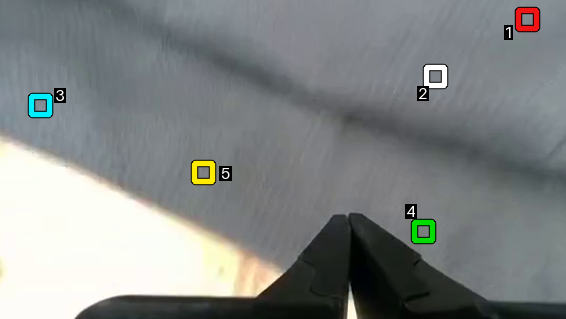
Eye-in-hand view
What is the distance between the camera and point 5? 147 mm
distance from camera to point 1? 157 mm
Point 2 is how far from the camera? 154 mm
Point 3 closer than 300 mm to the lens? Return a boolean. true
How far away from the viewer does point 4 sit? 147 mm
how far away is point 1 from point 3 222 mm
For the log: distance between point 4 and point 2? 71 mm
